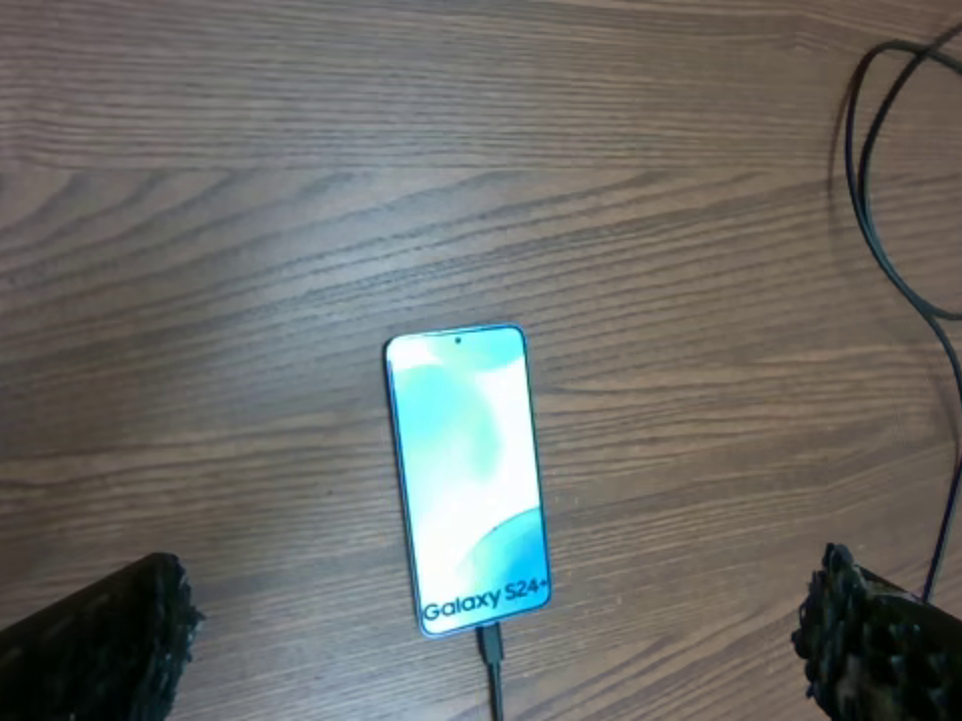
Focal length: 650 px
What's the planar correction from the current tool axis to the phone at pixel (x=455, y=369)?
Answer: 1.1 in to the left and 3.1 in down.
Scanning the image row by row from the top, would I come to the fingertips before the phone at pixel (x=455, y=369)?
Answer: No.
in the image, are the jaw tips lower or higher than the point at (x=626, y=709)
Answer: Higher.
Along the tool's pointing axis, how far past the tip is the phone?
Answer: Approx. 9.1 in.
